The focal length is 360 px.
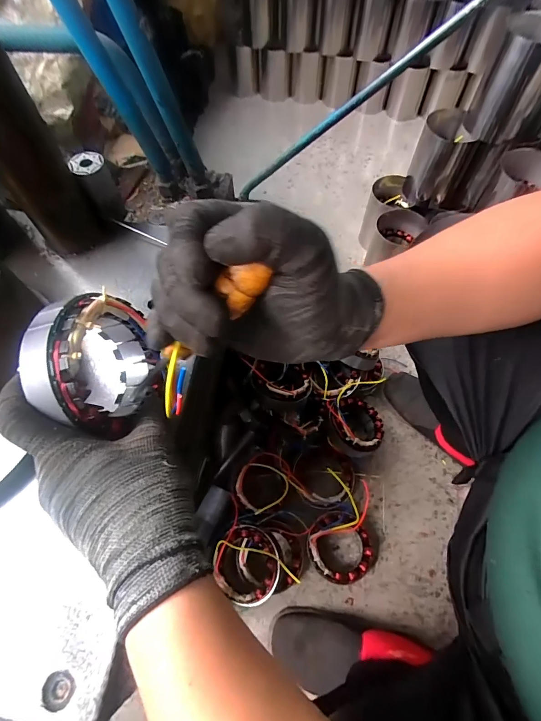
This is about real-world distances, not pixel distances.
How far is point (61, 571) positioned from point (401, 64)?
552 millimetres

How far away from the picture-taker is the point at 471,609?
0.309m

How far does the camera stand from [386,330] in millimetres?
267

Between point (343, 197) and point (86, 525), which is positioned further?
point (343, 197)

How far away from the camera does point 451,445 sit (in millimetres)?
687

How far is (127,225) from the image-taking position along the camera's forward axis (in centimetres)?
42.6

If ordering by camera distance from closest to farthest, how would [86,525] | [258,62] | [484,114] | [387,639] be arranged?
[86,525] → [387,639] → [484,114] → [258,62]

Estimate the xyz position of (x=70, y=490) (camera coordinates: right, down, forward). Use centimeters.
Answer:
(-12.1, 7.9, 21.7)

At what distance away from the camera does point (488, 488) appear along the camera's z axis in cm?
37.4

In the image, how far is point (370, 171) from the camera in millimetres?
1163

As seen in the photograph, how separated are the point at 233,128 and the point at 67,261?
1.160m

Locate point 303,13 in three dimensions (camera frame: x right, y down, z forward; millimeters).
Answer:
(102, -1075, 1109)

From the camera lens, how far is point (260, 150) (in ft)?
4.486

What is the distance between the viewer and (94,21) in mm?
522

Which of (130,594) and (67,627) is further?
(67,627)

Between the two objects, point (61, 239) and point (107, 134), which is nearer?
point (61, 239)

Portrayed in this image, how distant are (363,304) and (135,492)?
0.186 m

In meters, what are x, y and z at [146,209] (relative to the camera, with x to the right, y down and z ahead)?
(-0.200, -0.245, 0.579)

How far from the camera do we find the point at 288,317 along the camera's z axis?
209mm

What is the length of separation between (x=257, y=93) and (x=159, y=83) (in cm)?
113.1

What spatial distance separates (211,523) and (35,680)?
37.8 cm

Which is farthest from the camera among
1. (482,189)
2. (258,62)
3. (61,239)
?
(258,62)

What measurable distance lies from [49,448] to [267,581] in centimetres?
47.7
